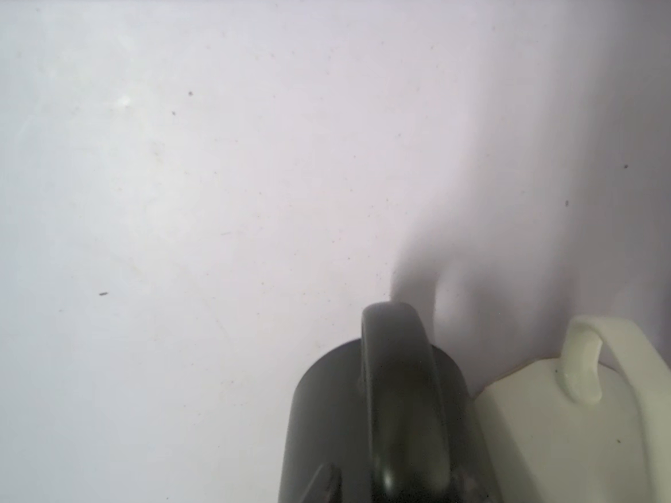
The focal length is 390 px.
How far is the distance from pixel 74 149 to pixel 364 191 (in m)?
0.084

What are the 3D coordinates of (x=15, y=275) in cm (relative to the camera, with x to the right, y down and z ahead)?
(-10.3, 0.7, 14.4)

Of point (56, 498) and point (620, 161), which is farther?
point (56, 498)

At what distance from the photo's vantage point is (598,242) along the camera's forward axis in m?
0.134

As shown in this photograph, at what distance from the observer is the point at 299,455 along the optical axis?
0.133 metres

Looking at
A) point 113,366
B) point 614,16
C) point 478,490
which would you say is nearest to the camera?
point 478,490

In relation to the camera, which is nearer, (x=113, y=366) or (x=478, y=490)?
(x=478, y=490)

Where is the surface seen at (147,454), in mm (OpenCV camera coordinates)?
(-83, 86, 188)

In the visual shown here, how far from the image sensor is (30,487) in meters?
0.197

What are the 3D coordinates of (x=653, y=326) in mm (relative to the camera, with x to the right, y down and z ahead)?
(137, 30, 148)

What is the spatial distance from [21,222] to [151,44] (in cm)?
6.9

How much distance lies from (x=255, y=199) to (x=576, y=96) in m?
0.105

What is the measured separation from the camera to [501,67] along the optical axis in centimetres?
10.8

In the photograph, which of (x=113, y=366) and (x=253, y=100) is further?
(x=113, y=366)

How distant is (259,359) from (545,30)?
145mm

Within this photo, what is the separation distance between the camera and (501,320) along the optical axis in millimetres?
151

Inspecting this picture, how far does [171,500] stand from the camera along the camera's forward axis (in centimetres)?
20.4

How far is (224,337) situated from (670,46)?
174 mm

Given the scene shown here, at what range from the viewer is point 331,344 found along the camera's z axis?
158 millimetres

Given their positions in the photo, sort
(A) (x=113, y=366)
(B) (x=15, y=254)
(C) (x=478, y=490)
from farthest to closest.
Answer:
1. (A) (x=113, y=366)
2. (B) (x=15, y=254)
3. (C) (x=478, y=490)

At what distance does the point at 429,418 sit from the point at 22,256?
0.450 feet

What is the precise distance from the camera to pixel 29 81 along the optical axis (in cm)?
11.6

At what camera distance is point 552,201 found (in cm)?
12.7
